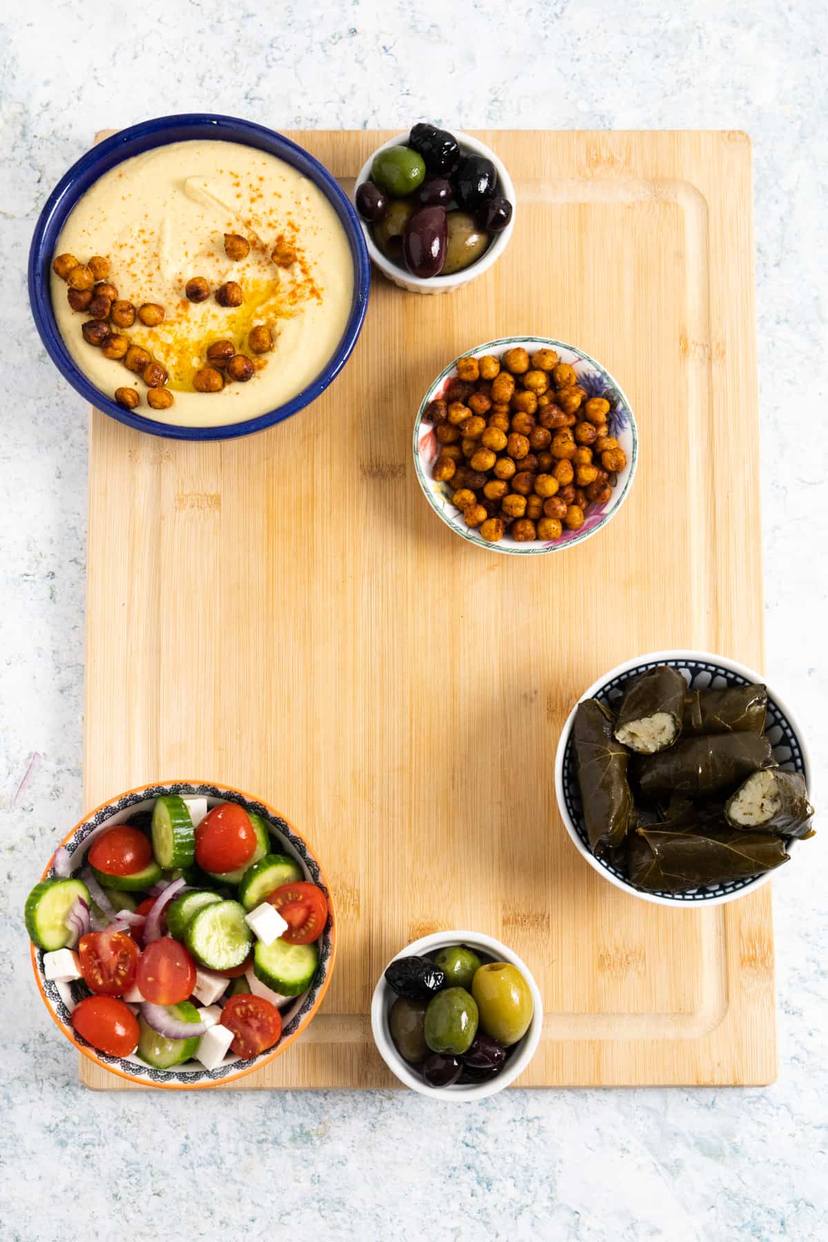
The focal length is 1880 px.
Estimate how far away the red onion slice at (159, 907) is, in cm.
72.9
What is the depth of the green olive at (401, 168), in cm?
75.3
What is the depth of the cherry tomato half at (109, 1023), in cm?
71.5
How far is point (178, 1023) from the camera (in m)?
0.716
